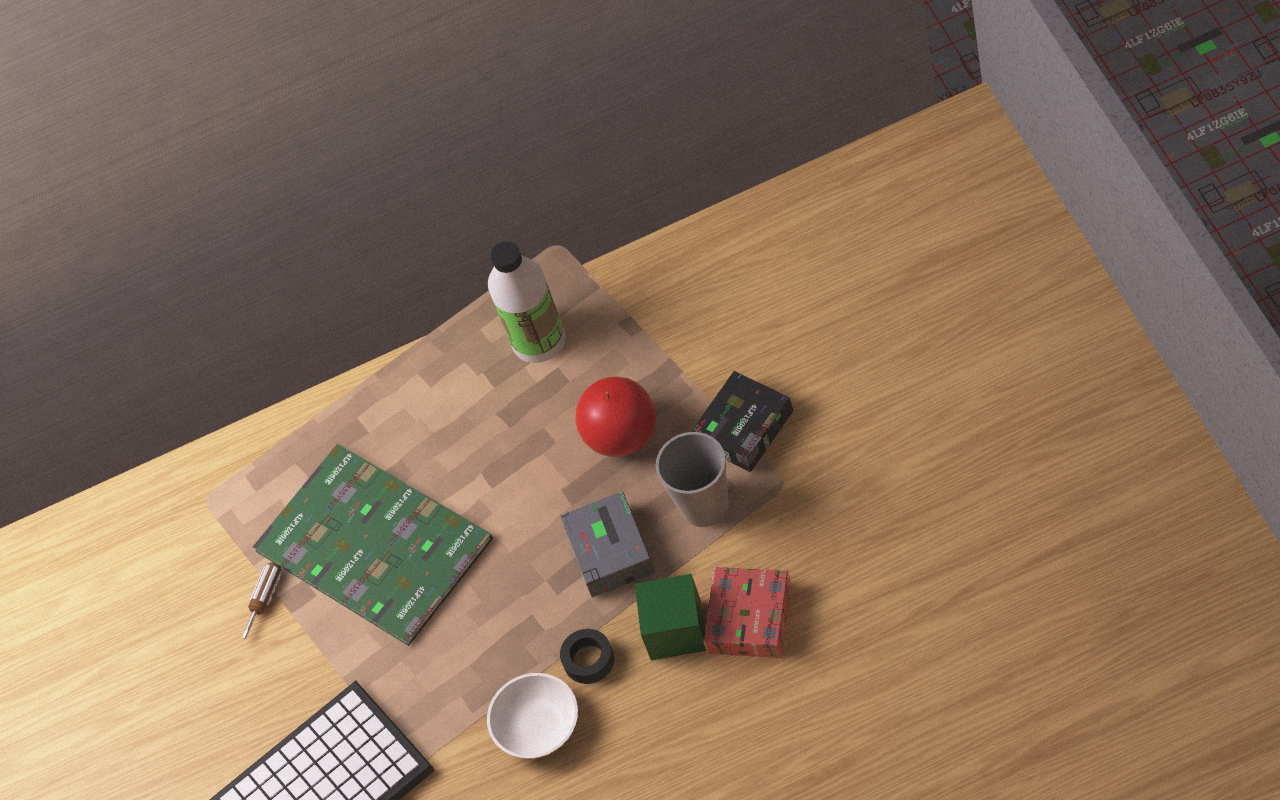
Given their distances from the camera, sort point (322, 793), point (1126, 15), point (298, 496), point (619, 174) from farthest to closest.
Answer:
point (1126, 15) → point (619, 174) → point (298, 496) → point (322, 793)

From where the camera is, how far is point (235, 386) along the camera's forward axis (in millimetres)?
3481

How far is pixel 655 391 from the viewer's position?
3.068m

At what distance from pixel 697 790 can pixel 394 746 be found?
306mm

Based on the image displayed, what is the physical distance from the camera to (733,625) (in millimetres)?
2881

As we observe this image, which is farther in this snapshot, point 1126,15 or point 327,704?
point 1126,15

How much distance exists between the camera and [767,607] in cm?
288.5

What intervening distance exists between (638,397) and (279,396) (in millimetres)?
693

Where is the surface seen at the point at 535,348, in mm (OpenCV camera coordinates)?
(-110, -54, 3088)

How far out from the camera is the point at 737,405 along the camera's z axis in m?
3.008

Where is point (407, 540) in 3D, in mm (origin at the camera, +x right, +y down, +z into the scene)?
(-239, 144, 3016)

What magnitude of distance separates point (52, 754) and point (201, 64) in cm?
72.3

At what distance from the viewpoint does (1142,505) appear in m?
2.902

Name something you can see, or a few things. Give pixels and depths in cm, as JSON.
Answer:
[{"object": "book", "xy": [373, 543], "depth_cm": 302.2}, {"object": "bottle", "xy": [525, 304], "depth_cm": 301.8}]

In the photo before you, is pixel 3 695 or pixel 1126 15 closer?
pixel 3 695

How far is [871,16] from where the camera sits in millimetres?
3408

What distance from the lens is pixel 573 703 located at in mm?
2874

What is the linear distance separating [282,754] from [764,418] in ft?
1.941
